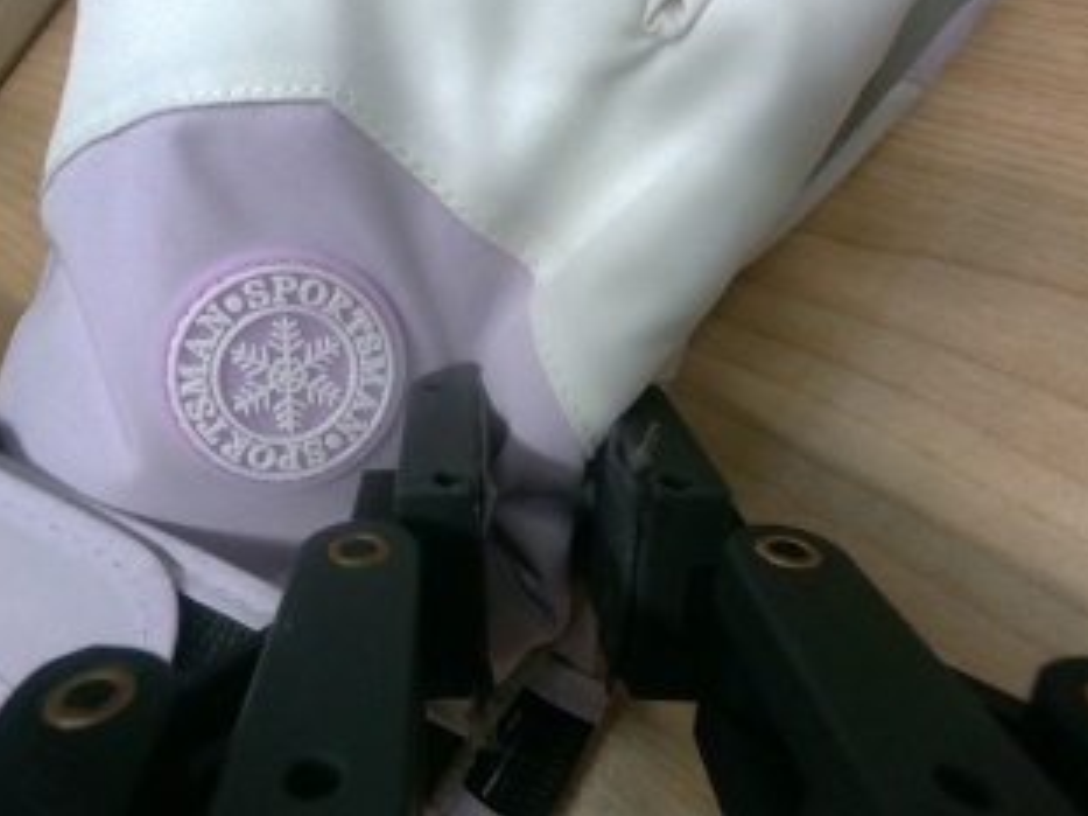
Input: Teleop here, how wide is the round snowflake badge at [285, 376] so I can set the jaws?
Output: about 2.6 centimeters
